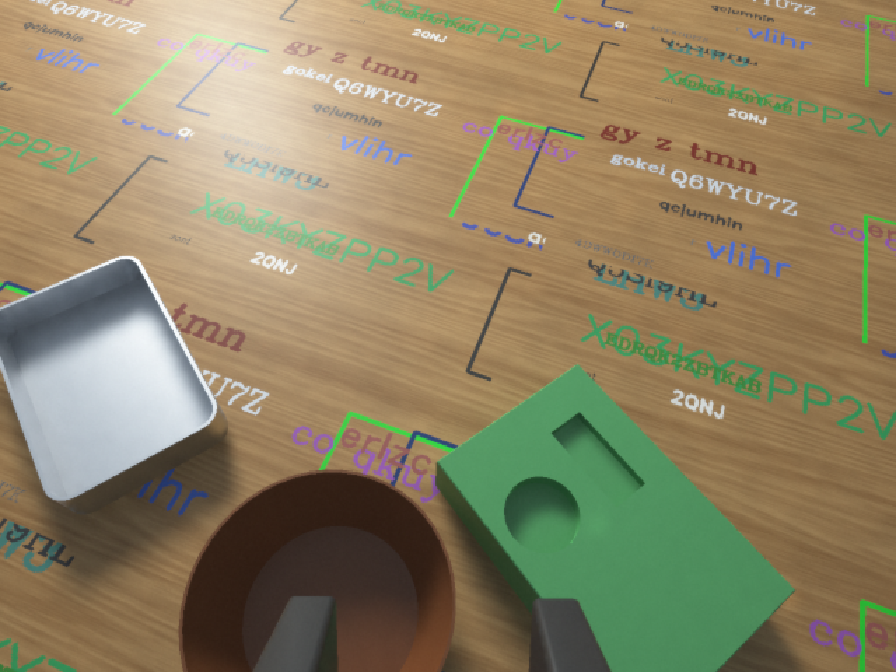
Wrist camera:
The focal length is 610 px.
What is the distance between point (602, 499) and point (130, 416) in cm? 23.6 centimetres
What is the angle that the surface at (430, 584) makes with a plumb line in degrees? 26 degrees
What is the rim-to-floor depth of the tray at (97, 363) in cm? 1.9 centimetres
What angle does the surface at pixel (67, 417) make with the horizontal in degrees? 0 degrees
